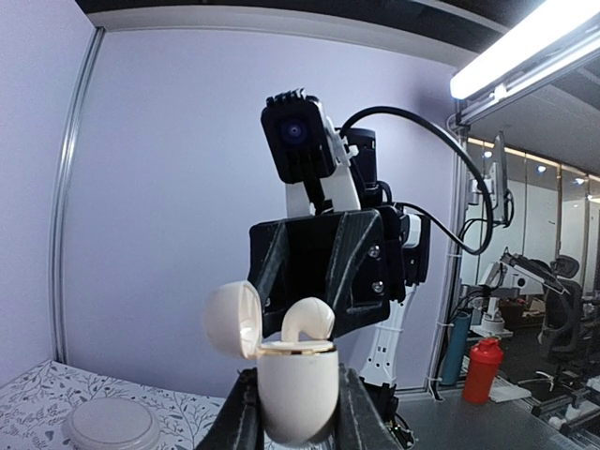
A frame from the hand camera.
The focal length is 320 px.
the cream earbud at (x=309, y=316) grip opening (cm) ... 1.9
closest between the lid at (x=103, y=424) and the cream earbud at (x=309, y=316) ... cream earbud
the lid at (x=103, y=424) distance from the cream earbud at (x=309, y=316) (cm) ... 57.3
